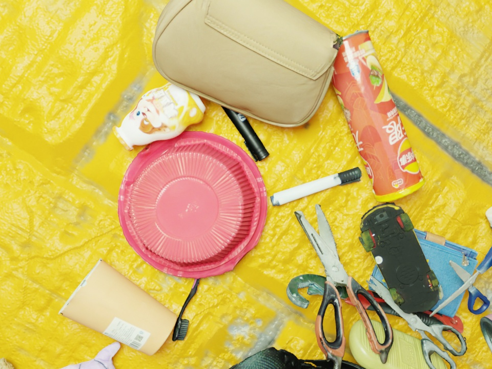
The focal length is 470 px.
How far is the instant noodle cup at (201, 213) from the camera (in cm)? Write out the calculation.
Edge pixels: (118, 204), (266, 204)
Actual size across the line of sight ≈ 18.6 cm
Size in the image = 266 − 118 = 148 px
Depth = focal length × actual size / size in the image = 470 × 18.6 / 148 = 59.1 cm
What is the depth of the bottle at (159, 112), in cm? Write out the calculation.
Edge pixels: (120, 142), (197, 95)
Actual size across the line of sight ≈ 11.1 cm
Size in the image = √((197 − 120)² + (142 − 95)²) = 90 px
Depth = focal length × actual size / size in the image = 470 × 11.1 / 90 = 58.0 cm
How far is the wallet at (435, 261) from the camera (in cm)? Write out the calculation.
Edge pixels: (374, 267), (459, 305)
Actual size across the line of sight ≈ 13.3 cm
Size in the image = √((459 − 374)² + (305 − 267)²) = 93 px
Depth = focal length × actual size / size in the image = 470 × 13.3 / 93 = 67.2 cm
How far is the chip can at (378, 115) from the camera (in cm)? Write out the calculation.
Edge pixels: (344, 36), (405, 196)
Actual size across the line of sight ≈ 22.6 cm
Size in the image = √((405 − 344)² + (196 − 36)²) = 171 px
Depth = focal length × actual size / size in the image = 470 × 22.6 / 171 = 62.1 cm
